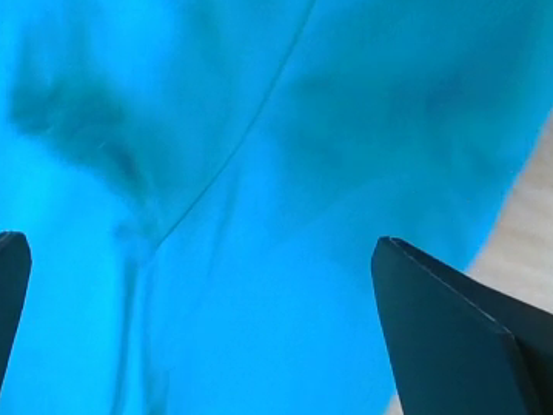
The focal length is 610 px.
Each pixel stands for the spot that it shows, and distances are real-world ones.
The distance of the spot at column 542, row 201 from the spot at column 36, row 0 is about 183 mm.
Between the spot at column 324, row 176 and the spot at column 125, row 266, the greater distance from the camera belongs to the spot at column 125, row 266.
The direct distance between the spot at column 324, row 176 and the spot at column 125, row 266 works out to 90 mm.
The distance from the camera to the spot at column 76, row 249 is 242 mm.
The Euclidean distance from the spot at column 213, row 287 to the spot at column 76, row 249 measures 61 mm.
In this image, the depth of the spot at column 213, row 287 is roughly 228 mm.
